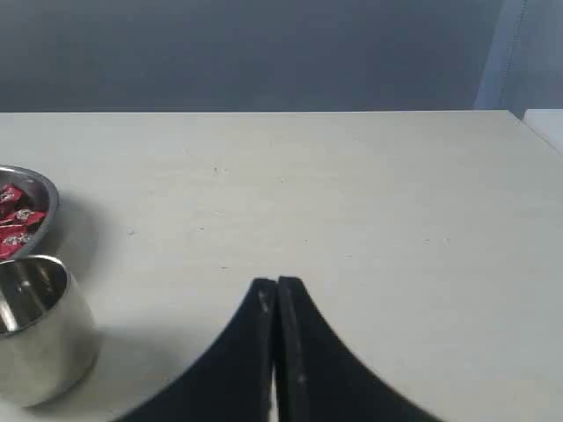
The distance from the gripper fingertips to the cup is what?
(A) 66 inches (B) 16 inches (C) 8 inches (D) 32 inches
(C)
